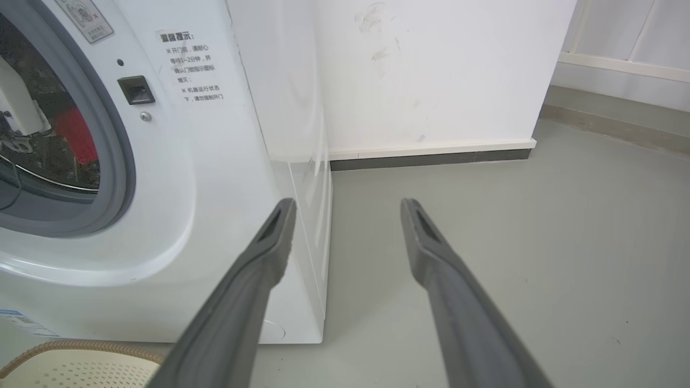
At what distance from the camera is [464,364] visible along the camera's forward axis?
0.193 ft

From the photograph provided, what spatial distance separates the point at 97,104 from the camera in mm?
224

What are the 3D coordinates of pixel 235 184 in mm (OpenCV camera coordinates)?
(-103, -7, 254)

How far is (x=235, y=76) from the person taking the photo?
194 millimetres

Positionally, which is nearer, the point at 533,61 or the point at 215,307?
the point at 215,307

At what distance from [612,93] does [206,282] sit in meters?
1.659

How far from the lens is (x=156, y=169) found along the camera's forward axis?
26.9cm

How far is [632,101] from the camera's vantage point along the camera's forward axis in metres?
1.077

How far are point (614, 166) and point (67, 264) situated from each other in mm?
1396

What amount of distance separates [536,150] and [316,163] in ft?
2.863

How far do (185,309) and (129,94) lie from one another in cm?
33.1

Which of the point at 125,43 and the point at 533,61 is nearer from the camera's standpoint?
the point at 125,43

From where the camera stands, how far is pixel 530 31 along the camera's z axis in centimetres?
68.3

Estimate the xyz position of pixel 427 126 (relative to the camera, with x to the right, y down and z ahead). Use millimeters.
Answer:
(274, -211, 863)

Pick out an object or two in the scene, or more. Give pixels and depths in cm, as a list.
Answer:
- machine (215,161): 23.9 cm
- dark skirting (431,159): 92.8 cm

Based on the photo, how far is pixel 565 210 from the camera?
0.711 meters

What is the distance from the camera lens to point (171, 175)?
0.890 ft

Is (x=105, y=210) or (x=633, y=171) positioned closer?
(x=105, y=210)
